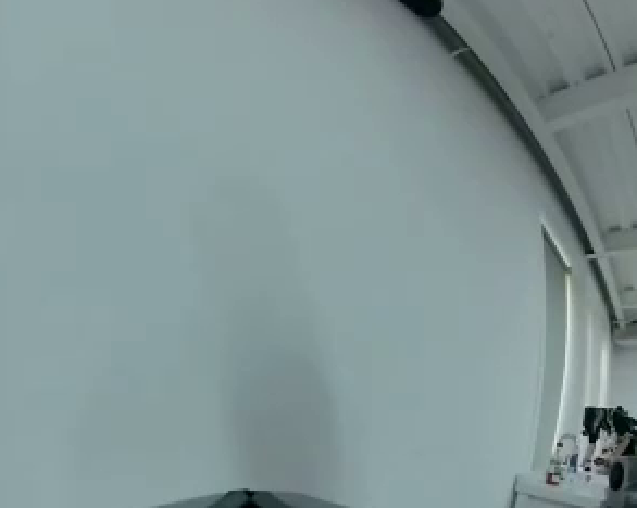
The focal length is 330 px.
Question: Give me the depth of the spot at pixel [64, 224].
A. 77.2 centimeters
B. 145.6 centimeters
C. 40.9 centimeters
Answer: C. 40.9 centimeters

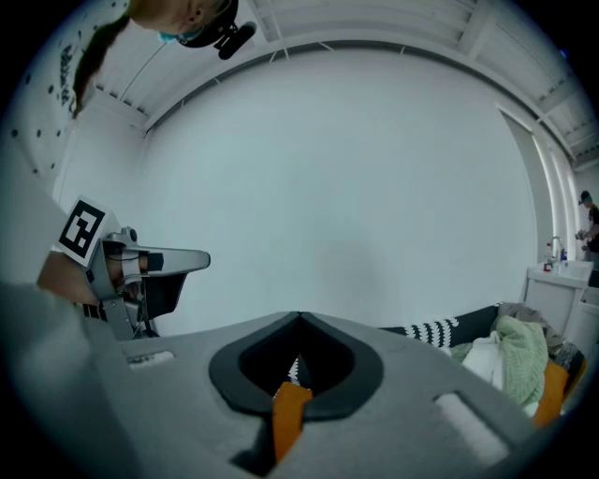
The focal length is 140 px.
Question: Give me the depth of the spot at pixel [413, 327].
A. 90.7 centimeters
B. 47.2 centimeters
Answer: B. 47.2 centimeters

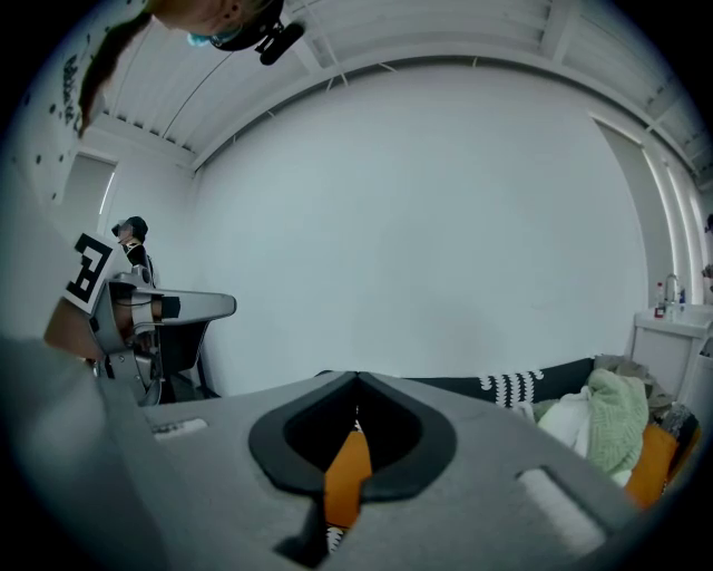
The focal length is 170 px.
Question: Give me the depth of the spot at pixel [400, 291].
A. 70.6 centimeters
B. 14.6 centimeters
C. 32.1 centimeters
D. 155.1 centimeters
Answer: A. 70.6 centimeters

